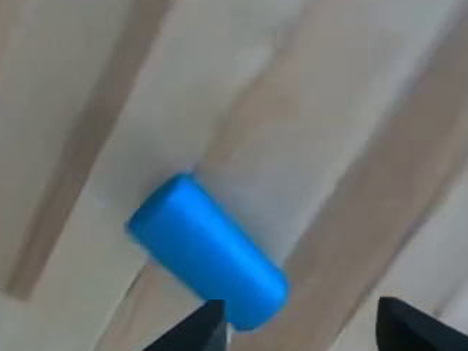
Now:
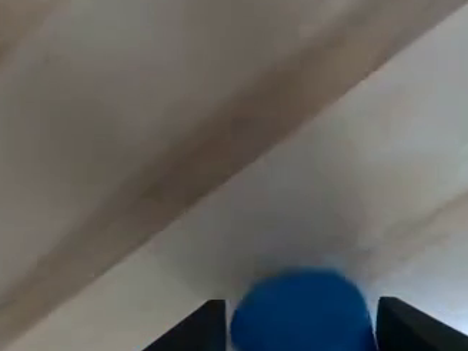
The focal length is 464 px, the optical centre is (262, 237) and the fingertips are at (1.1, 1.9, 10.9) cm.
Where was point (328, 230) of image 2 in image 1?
[174, 151]
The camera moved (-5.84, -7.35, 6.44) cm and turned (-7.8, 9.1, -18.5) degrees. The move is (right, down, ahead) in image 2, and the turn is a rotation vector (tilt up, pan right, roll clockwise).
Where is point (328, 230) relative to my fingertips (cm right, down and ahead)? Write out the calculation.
In image 1: (174, 151)
Lens distortion: small
Without the rotation = (174, 151) rotated by (7.8, -9.1, 18.5) degrees = (136, 41)
Parallax in x = 136 - 328 = -192 px
Pixels from centre = 136 - 262 = -126 px
Depth = (focal length * move right - pixels from centre * move ahead) / parallax = (464 * (-5.84) - (-126) * 6.44) / (-192) = (-2709.76 - (-811.44)) / (-192) = -1898.32 / (-192) = 9.9 cm
Right of the camera = (x - centre x) * depth / focal length = (328 - 262) * 9.9 / 464 = 1.4 cm
Down from the camera = (y - centre y) * depth / focal length = (230 - 237) * 9.9 / 464 = -0.1 cm
From the fingertips = (right, down, depth) - fingertips = (1.4, -0.1, 9.9) - (1.1, 1.9, 10.9) = (0.3, -2.0, -1.0) cm
Is that point where the fingertips would close? no
